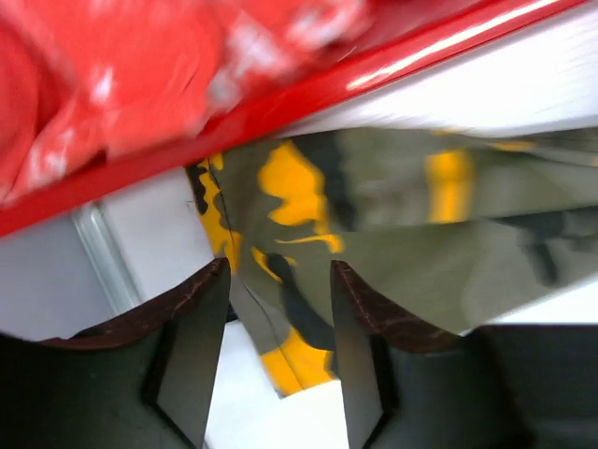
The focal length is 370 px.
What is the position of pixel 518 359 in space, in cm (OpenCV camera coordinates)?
(2.0, 1.2, 3.2)

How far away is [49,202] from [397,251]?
0.192 m

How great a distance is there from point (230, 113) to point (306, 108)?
3.7 centimetres

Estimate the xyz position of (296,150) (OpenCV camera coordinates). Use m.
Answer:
(0.003, -0.045, 0.213)

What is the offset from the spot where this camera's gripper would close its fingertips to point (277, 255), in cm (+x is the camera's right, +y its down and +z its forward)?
(-0.4, 0.1, 8.4)

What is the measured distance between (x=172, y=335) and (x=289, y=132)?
0.506ft

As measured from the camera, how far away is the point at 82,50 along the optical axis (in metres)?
0.161

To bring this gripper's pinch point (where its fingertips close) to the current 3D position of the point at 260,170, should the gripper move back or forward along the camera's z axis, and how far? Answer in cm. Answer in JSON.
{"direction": "forward", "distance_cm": 7.0}

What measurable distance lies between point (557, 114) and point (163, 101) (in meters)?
0.210

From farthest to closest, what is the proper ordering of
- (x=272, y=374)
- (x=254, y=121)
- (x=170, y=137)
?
(x=272, y=374) > (x=254, y=121) > (x=170, y=137)

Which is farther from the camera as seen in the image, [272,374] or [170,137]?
[272,374]

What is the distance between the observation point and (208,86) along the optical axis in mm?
152

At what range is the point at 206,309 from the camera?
0.113m

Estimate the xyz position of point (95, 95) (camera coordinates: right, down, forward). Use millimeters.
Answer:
(-88, -59, 163)

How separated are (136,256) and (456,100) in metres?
0.230

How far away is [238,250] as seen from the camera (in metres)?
0.234

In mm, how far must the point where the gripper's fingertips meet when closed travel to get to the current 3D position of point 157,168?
73

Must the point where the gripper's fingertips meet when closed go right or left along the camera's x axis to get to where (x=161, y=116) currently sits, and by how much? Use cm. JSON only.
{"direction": "left", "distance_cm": 4.7}

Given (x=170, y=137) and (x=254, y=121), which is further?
(x=254, y=121)

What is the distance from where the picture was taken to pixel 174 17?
149mm

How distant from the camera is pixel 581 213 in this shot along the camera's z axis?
0.689 ft

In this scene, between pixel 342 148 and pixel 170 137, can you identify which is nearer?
pixel 170 137

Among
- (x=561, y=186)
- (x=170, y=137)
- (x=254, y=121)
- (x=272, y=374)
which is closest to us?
(x=170, y=137)

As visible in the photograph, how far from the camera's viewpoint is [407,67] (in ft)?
0.578

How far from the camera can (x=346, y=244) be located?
232 mm

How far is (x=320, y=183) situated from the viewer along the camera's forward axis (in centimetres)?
21.8

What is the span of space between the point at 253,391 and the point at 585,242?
9.54 inches
